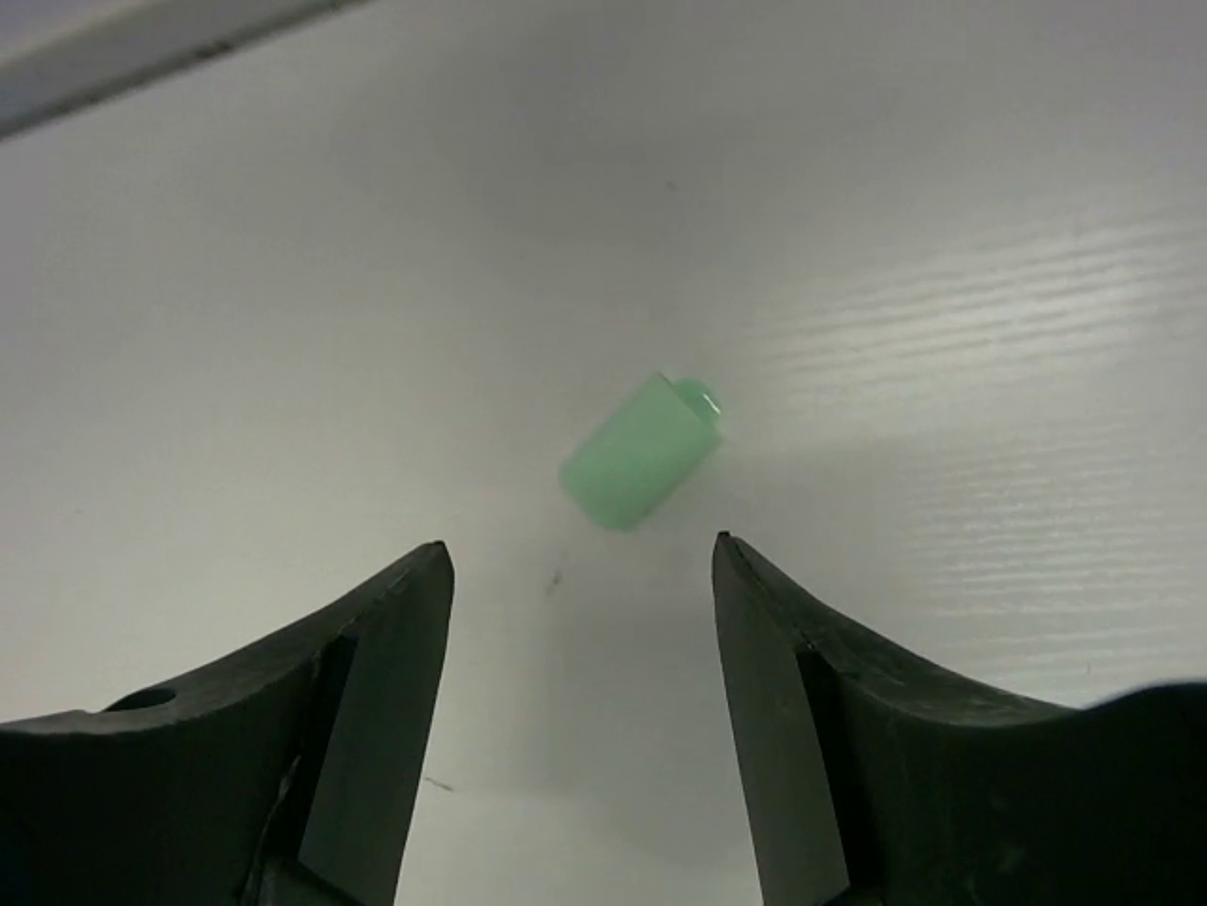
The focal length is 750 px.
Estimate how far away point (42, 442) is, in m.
0.277
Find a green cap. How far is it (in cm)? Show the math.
Location: (661, 435)
Edges: (584, 511), (706, 388)
Size in the image = √((706 - 584)² + (511 - 388)²) = 173 px
Actual size ≈ 4.8 cm
Distance = focal length × actual size / size in the image = 750 × 4.8 / 173 = 20.8 cm
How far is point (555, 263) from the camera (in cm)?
21.1
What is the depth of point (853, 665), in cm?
8.3
